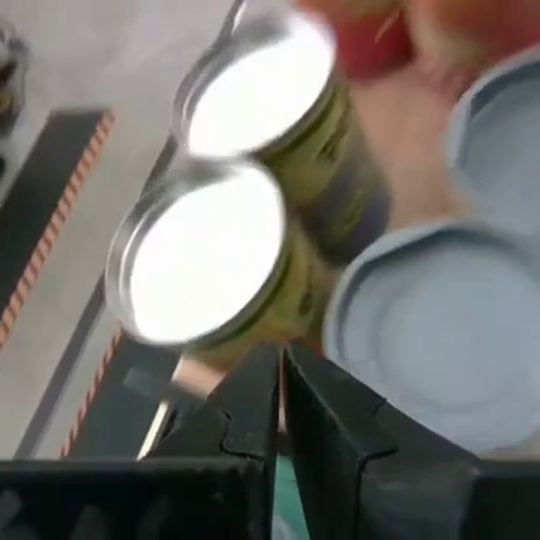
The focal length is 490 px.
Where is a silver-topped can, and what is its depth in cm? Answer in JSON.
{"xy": [263, 104], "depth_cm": 17.5}
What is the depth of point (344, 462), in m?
0.063
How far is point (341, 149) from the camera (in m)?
0.182
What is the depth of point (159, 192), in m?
0.177
